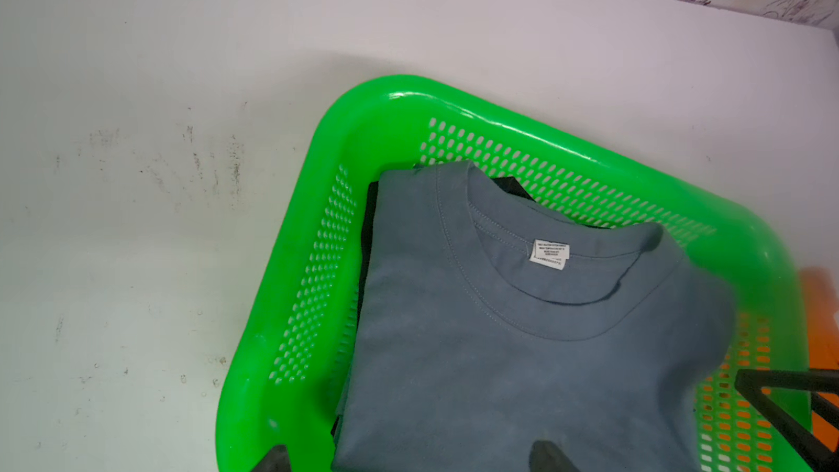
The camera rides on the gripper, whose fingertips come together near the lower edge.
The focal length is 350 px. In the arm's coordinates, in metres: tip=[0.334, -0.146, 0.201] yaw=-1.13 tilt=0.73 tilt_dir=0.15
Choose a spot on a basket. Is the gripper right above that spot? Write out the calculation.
Basket: pixel (409, 97)
Spot straight below the gripper: (362, 392)
Offset right in the image ≈ 0.020 m
Offset up in the image ≈ 0.173 m
Image right, in the arm's axes = (cos(yaw), sin(yaw)) = (cos(-1.13), sin(-1.13)) = (0.427, -0.904)
Image up, in the arm's axes = (-sin(yaw), cos(yaw)) = (0.904, 0.427)
Move = offset right × image right + offset up × image up = 0.020 × (0.427, -0.904) + 0.173 × (0.904, 0.427) = (0.165, 0.056) m
Target = tip + move = (0.334, -0.146) + (0.165, 0.056) = (0.499, -0.090) m
Distance to move = √(0.165² + 0.056²) = 0.174 m
Lined up (within 0.02 m)? 0.174 ≥ 0.02, so no
